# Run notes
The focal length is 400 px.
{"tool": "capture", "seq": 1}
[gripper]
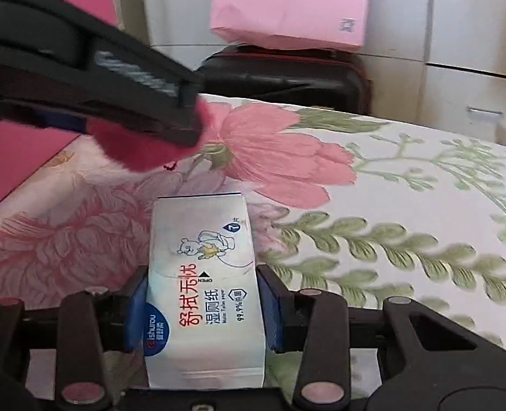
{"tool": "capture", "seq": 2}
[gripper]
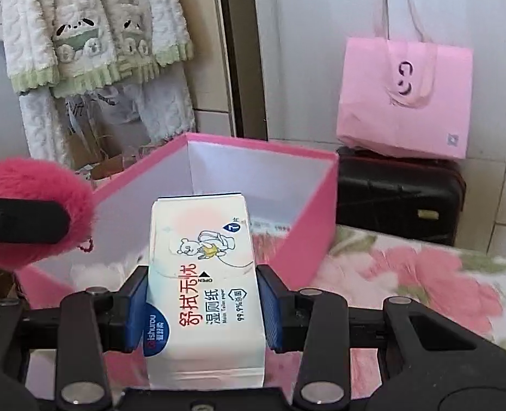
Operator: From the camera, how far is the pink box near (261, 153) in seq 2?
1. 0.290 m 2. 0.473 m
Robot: 2.
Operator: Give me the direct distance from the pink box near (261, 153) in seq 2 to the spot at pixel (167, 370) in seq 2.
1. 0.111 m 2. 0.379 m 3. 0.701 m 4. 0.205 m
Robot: 2.
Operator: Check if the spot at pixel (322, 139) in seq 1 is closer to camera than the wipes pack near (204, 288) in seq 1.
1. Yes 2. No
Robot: 2.
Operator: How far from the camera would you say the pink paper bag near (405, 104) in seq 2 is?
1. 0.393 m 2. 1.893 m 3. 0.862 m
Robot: 3.
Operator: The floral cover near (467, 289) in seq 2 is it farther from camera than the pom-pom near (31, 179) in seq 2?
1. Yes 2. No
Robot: 1.
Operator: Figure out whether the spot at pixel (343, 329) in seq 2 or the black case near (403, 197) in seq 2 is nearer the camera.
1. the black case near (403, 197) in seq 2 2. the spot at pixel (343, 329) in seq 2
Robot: 2.
